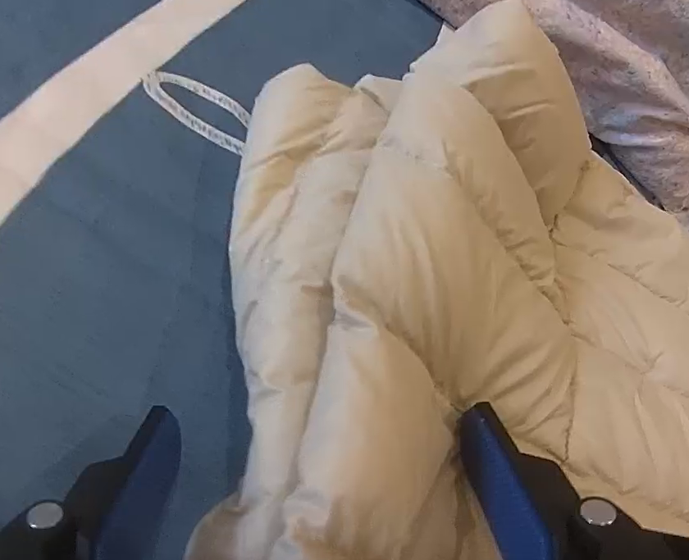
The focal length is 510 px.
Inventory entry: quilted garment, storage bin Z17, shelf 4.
Prompt: In terms of depth, which comes first from the camera: the spot at (341, 427) or the spot at (35, 176)? Use a full sentence.
Response: Between the spot at (35, 176) and the spot at (341, 427), the nearer to the camera turns out to be the spot at (341, 427).

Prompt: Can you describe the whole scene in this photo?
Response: A puffy, cream-coloured quilted item lies bunched up on blue fabric with a pale stripe. Two gripper fingers reach in from the bottom edge, and a pale, speckled cloth is in the top right corner.

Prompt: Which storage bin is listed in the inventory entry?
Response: The storage bin listed is Z17.

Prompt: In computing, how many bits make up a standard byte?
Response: Eight bits

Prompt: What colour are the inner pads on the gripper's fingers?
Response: The pads on the gripper's fingers are blue.

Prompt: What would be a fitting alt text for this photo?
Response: A gripper reaches towards a puffy quilted item lying on a fabric surface.

Prompt: What is the true 3D distance from the cream quilted puffer jacket at pixel (408, 263) to the spot at (341, 427)? A rough figure will do. Use a full sentence.
Response: The distance from the cream quilted puffer jacket at pixel (408, 263) to the spot at (341, 427) is 4 cm.

Prompt: Which has the lower depth value, the spot at (214, 450) or the cream quilted puffer jacket at pixel (408, 263)? Use a full sentence.
Response: In the depth comparison of the spot at (214, 450) and the cream quilted puffer jacket at pixel (408, 263), the closer one is the cream quilted puffer jacket at pixel (408, 263).

Prompt: Tell me the distance from the viewpoint to the spot at (100, 47). A rough figure will do. Use a full sentence.
Response: Seen from the camera, the spot at (100, 47) lies at a depth of 17 cm.

